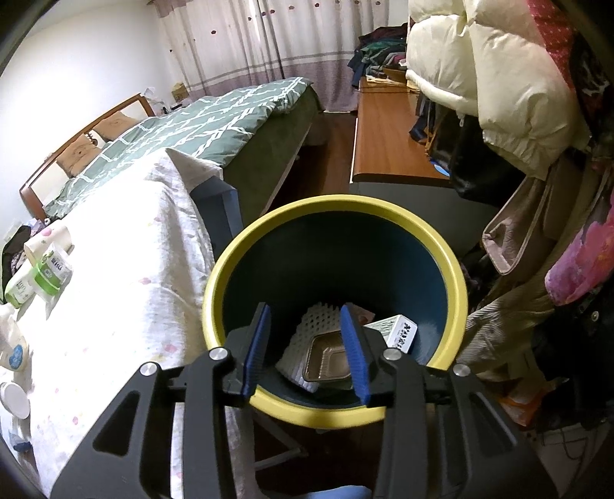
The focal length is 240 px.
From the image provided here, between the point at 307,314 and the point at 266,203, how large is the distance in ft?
2.585

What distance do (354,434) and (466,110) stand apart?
86.0cm

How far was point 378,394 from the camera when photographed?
2.38 inches

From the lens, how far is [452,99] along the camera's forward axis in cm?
19.4

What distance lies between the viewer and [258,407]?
13.2 centimetres

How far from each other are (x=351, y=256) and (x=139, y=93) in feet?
11.007

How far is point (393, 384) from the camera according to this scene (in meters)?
0.063

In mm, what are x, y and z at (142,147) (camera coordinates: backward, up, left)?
(-1274, 750, 1166)

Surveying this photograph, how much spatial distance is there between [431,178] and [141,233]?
0.552 m

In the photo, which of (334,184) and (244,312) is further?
(334,184)

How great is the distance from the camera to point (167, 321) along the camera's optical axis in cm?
14.8

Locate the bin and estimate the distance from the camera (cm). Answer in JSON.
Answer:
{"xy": [334, 207], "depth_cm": 26.5}

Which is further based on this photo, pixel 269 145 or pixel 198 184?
pixel 269 145

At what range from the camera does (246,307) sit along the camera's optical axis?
24.4cm

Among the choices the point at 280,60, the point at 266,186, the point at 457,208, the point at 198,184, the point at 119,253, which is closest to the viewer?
the point at 119,253

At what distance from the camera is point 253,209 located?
0.958m

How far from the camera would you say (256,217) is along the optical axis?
978mm

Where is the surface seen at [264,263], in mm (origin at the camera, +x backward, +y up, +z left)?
(-272, -14, 46)
